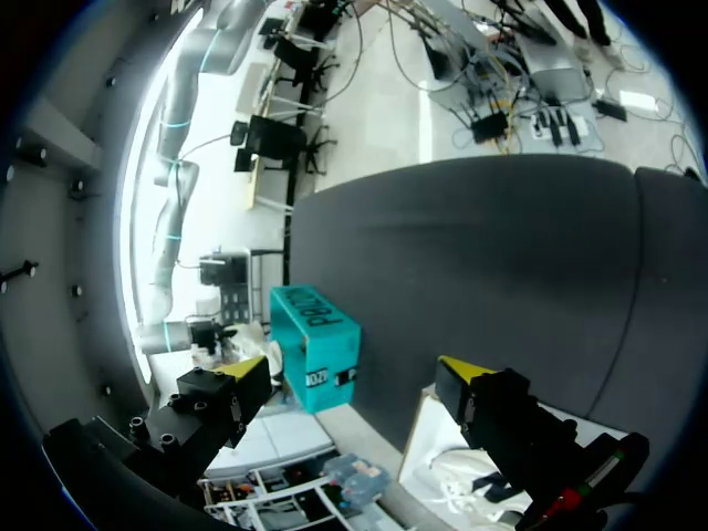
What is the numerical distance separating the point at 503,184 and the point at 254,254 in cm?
310.2

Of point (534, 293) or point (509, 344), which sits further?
point (509, 344)

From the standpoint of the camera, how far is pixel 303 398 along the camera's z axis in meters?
0.668

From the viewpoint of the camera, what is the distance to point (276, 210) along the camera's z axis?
311.1 cm

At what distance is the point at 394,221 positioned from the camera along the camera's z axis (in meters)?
0.505

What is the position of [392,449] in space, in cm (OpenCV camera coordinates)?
(32.4, 158.1, 162.5)

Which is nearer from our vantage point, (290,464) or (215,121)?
(290,464)

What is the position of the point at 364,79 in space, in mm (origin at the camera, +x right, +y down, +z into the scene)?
(88, -1931, 1746)

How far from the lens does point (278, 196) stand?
10.328ft

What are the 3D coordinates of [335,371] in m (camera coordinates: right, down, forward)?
(-0.055, 0.275, 0.607)

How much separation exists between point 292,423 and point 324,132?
3927 mm

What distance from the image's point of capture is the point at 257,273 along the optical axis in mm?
3125

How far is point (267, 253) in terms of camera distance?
3102 millimetres

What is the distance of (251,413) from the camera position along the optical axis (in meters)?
0.086

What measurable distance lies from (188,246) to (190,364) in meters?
1.843

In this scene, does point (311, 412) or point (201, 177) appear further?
point (201, 177)

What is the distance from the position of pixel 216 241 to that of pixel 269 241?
0.768m

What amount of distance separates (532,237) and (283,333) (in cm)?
92.6

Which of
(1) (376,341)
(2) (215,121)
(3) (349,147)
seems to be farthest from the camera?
(2) (215,121)

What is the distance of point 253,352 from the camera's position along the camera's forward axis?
0.594m

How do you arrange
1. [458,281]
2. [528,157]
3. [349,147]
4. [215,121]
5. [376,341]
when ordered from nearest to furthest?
[528,157], [458,281], [376,341], [349,147], [215,121]

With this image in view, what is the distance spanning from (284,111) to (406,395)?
3700mm

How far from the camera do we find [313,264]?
87.6 centimetres
